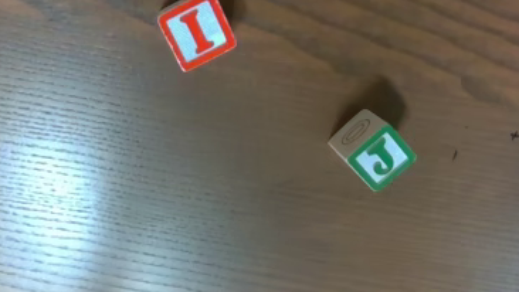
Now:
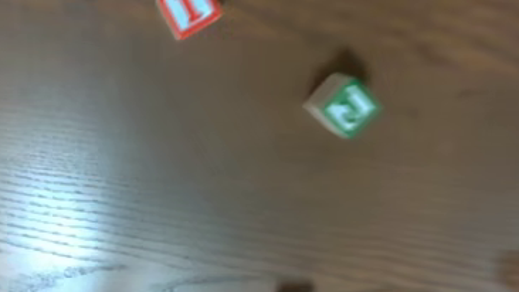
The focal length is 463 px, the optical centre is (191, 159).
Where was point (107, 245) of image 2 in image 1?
[93, 285]
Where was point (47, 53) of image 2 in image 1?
[25, 72]
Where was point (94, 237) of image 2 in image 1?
[79, 276]
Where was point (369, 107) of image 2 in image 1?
[403, 157]
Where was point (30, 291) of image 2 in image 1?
out of view
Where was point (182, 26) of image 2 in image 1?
[188, 56]
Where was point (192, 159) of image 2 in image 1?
[193, 198]
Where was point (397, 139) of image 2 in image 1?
[431, 184]
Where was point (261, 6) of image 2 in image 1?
[285, 26]
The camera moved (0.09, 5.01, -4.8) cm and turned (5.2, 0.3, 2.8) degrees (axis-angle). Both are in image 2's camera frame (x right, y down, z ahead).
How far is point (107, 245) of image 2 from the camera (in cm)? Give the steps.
Same point in image 1: (93, 285)
Lens distortion: small
Corrected for the turn = (93, 285) rotated by (-5.2, -0.3, -2.8) degrees = (95, 336)
Shift in y = 336 - 245 = 91 px
Pixels from centre = 336 - 159 = 177 px
Depth = (focal length * move down - pixels from centre * move ahead) / shift = (463 * 5.01 - 177 * (-4.8)) / 91 = (2319.63 - (-849.6)) / 91 = 3169.23 / 91 = 34.8 cm
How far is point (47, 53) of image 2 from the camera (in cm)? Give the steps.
Same point in image 1: (25, 72)
Lens distortion: small
Corrected for the turn = (25, 72) rotated by (-5.2, -0.3, -2.8) degrees = (21, 123)
Shift in y = 123 - 53 = 70 px
Pixels from centre = 123 - 159 = -36 px
Depth = (focal length * move down - pixels from centre * move ahead) / shift = (463 * 5.01 - (-36) * (-4.8)) / 70 = (2319.63 - 172.8) / 70 = 2146.83 / 70 = 30.7 cm
